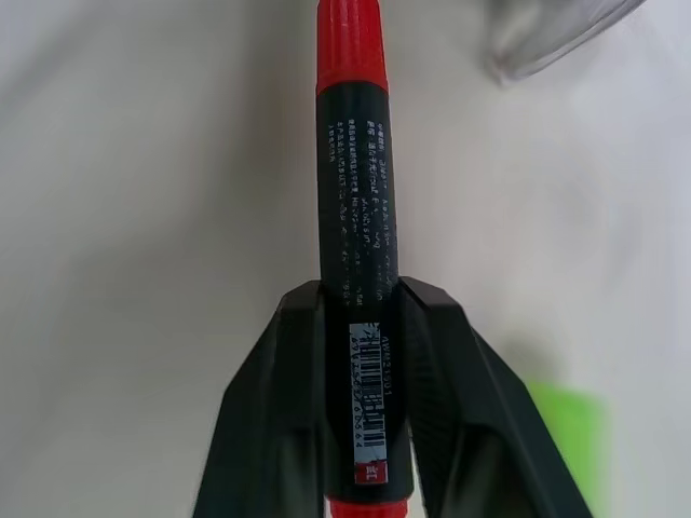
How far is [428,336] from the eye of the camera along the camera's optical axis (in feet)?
0.226

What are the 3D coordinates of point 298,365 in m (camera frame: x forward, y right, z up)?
(0.064, -0.006, -0.016)

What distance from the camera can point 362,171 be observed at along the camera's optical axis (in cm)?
8.7

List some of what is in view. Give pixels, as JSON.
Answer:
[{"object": "green marker", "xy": [564, 431]}]

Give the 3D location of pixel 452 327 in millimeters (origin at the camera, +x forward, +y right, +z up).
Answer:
(70, 19, -11)

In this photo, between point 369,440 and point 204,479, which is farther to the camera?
point 369,440

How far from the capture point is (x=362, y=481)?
80mm

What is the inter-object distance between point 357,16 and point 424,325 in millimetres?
70

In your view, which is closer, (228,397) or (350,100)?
(228,397)

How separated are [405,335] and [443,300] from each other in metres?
0.011

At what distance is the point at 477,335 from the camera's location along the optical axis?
71 mm

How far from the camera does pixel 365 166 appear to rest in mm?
87

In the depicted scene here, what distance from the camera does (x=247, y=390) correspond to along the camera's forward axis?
0.210ft

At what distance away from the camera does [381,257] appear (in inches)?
3.34

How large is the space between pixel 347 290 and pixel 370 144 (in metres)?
0.031

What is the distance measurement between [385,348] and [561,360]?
3.79 inches

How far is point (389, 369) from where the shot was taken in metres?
0.082
